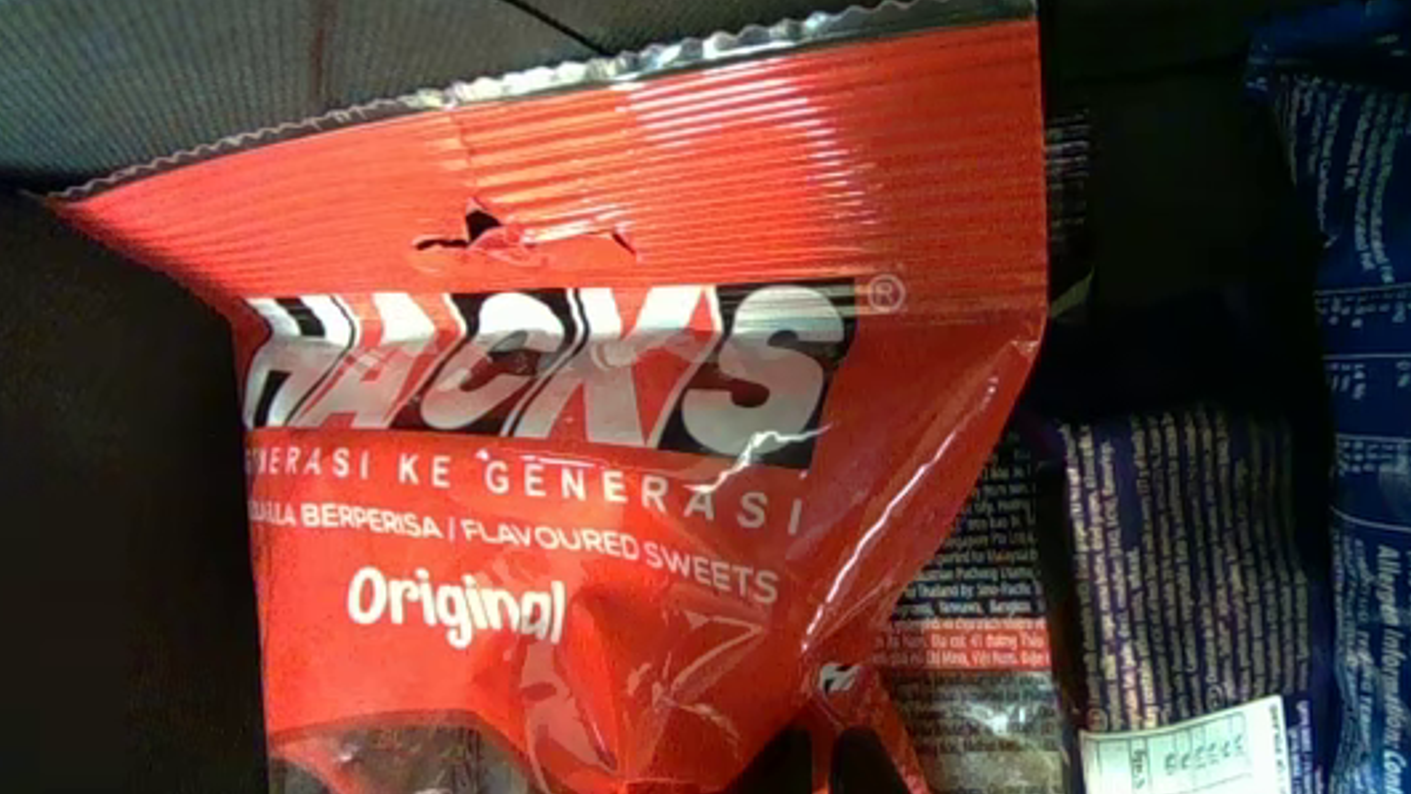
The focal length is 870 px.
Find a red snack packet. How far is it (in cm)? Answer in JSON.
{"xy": [626, 291], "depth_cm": 9.4}
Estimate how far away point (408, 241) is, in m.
0.095
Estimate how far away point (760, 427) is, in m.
0.084
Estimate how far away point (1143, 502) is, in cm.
9.5
